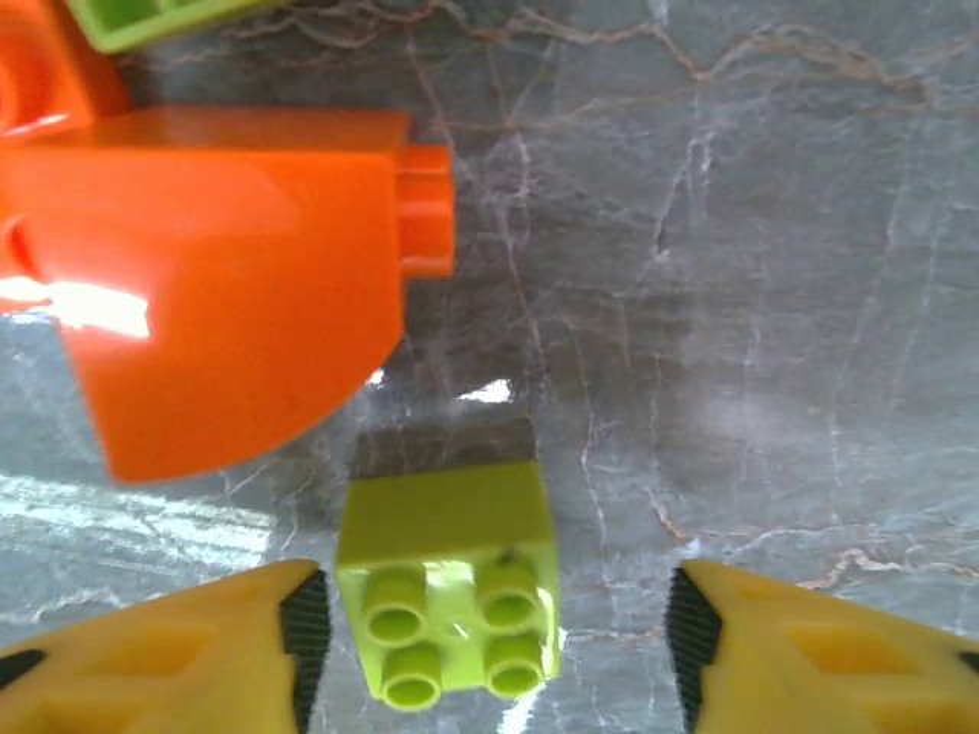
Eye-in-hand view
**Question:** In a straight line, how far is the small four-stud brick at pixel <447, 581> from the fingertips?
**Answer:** ~0.5 inches.

